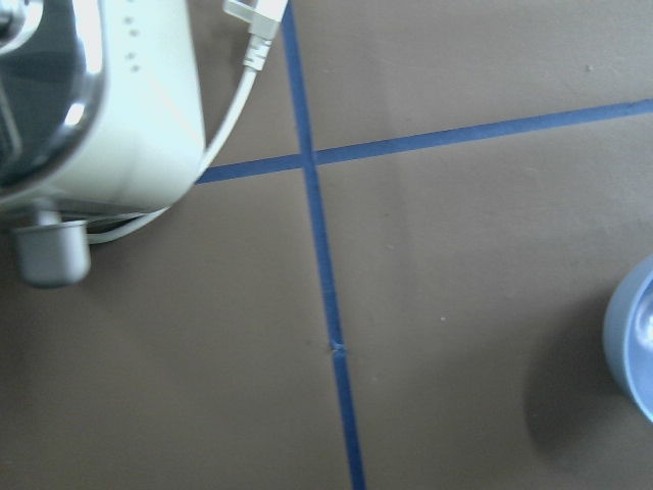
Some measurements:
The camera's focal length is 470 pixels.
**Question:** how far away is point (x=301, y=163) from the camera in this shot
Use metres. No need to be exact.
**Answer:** roughly 0.33 m

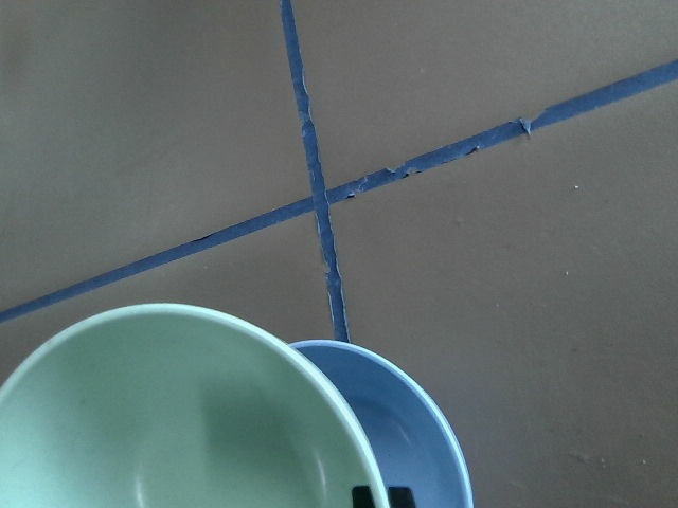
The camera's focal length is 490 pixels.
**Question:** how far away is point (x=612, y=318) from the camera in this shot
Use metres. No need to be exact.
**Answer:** roughly 0.23 m

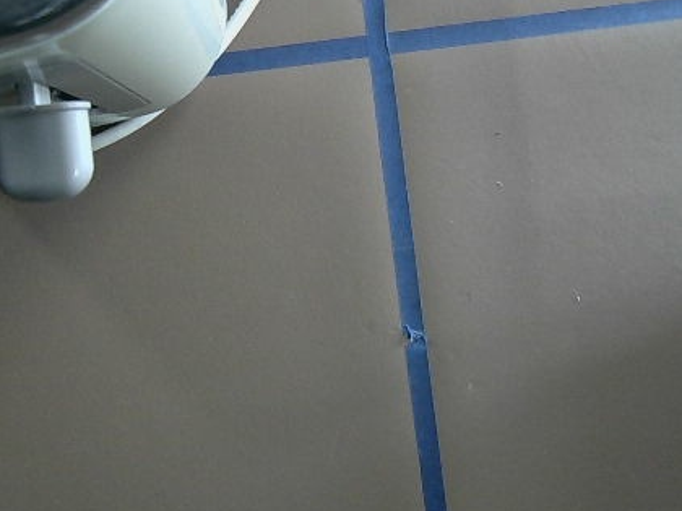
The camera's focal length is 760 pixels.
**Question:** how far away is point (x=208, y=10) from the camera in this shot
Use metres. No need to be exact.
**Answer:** roughly 0.26 m

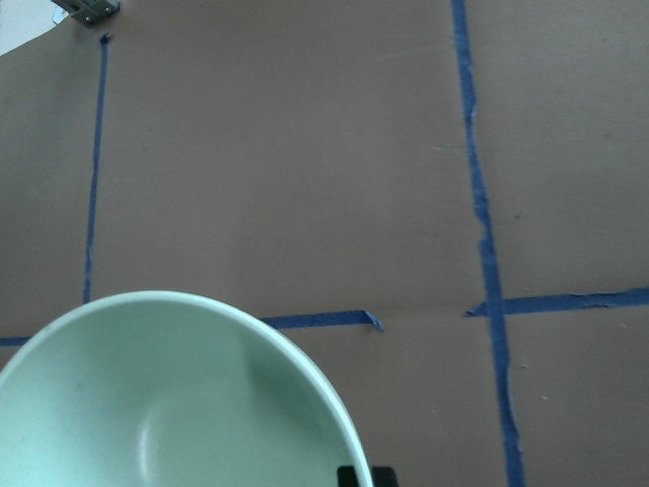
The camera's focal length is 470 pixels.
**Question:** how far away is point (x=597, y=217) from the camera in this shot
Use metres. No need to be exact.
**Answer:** roughly 0.29 m

